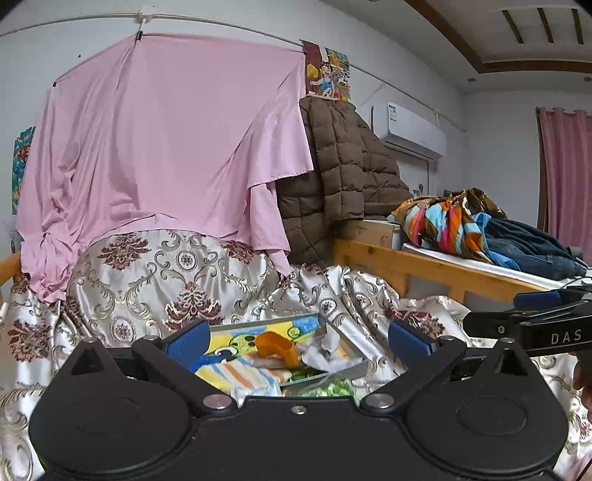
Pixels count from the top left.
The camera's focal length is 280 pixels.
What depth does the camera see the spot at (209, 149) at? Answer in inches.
41.4 in.

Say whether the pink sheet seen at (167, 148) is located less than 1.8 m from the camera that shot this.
Yes.

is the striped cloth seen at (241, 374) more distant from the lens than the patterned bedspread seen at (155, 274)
No.

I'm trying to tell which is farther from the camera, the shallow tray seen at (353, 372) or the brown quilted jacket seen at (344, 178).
The brown quilted jacket.

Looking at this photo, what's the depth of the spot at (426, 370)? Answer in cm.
7.2 cm.

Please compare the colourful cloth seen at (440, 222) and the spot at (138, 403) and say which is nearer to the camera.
The spot at (138, 403).

